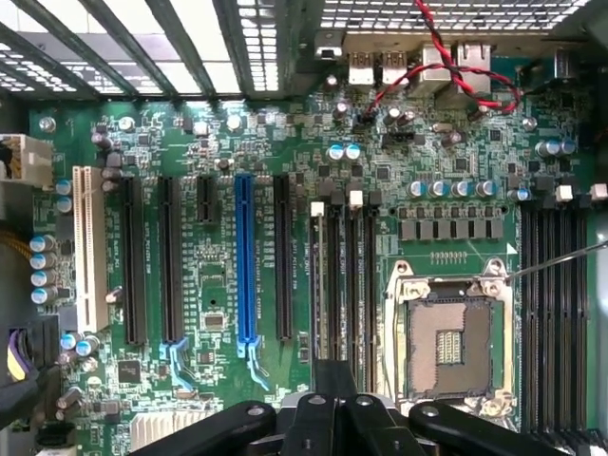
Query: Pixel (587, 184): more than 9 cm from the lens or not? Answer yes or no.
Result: yes
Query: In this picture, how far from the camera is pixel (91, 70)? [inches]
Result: approximately 6.7 in
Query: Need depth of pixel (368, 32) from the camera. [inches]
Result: approximately 6.9 in
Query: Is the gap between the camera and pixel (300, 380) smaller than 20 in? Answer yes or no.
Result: yes
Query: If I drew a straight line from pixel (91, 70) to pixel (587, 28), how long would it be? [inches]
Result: approximately 9.0 in
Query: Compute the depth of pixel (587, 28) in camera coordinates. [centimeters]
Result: approximately 17.2 cm
